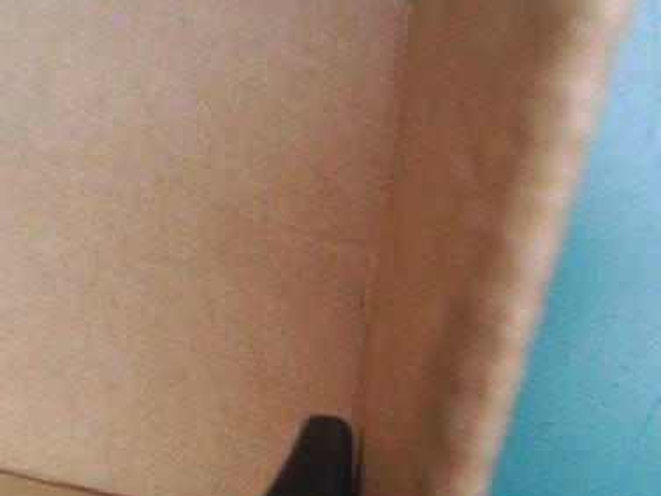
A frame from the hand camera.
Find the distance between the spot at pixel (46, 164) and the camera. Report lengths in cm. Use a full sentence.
The z-distance from the camera to the spot at pixel (46, 164) is 17.9 centimeters.
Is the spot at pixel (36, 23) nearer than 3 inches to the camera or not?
no
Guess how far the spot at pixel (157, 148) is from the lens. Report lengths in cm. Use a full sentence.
The spot at pixel (157, 148) appears at a camera distance of 17.4 centimeters.
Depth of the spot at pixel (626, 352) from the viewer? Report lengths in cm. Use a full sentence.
From where the picture was taken, the spot at pixel (626, 352) is about 18.2 centimeters away.
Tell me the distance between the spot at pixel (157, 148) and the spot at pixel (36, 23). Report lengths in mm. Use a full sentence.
The 3D distance between the spot at pixel (157, 148) and the spot at pixel (36, 23) comes to 33 millimeters.
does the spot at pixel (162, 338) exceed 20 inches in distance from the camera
no
